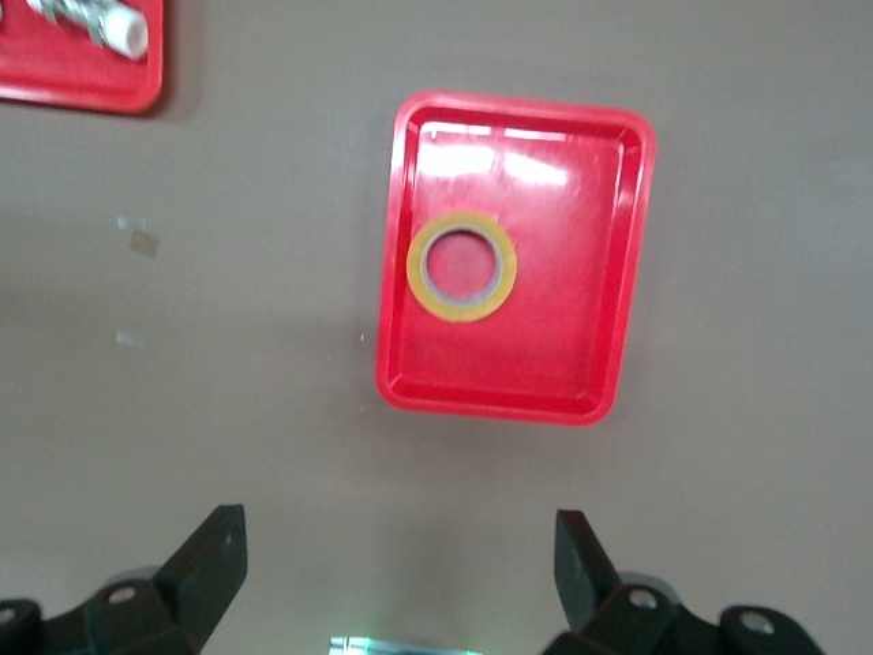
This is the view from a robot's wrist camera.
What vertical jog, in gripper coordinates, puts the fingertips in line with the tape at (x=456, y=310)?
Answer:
3.5 centimeters up
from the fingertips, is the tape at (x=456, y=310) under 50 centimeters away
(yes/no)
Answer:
Yes
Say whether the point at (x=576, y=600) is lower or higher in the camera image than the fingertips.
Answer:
Lower
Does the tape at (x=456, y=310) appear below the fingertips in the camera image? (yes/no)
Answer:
No
